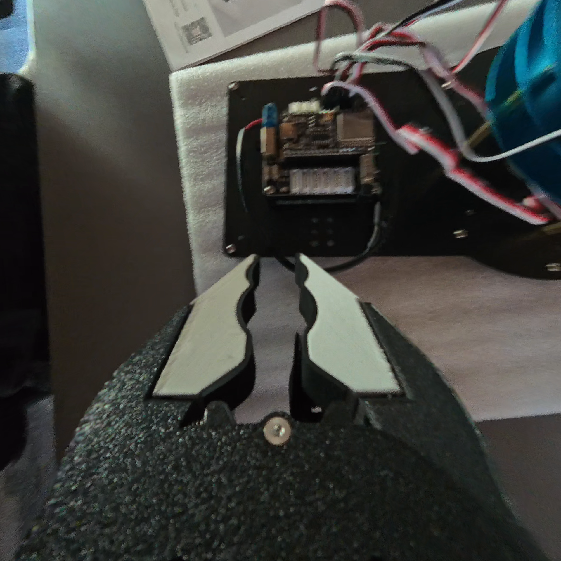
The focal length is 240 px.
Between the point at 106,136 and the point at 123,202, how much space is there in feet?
0.19

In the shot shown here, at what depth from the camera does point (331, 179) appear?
137 mm

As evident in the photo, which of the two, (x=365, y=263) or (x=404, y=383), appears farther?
(x=365, y=263)

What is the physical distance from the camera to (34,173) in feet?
0.66

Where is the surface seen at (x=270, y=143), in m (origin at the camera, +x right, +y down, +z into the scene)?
(-0.006, -0.081, 0.139)

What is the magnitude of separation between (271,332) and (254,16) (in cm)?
25.1

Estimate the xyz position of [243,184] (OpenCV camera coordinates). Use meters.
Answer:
(-0.026, -0.067, 0.164)

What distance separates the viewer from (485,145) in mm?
153

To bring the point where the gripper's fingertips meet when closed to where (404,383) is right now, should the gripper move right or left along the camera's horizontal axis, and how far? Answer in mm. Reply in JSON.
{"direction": "right", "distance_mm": 35}

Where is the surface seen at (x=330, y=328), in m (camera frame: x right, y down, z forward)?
(0.017, 0.017, 0.083)

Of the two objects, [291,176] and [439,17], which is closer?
[291,176]

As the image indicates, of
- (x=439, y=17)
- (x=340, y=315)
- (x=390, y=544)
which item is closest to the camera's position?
(x=390, y=544)

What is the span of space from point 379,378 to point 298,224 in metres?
0.11

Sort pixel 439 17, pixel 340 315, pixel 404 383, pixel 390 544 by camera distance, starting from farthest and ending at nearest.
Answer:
pixel 439 17
pixel 340 315
pixel 404 383
pixel 390 544

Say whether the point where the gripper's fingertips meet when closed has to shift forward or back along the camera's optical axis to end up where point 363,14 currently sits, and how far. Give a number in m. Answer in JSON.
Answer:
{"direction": "forward", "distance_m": 0.032}

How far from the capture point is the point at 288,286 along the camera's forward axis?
162mm

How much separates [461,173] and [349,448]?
0.340ft

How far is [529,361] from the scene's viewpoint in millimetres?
146

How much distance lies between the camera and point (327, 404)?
0.07 meters

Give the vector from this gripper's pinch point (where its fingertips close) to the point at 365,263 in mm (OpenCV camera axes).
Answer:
(58, 4, 7)

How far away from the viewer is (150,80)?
191mm

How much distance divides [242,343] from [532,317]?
0.607ft

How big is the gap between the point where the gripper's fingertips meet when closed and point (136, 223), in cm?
11.6

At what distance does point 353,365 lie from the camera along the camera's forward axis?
2.76 inches

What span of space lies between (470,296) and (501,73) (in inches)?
4.61

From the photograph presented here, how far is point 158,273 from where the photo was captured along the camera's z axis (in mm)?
174
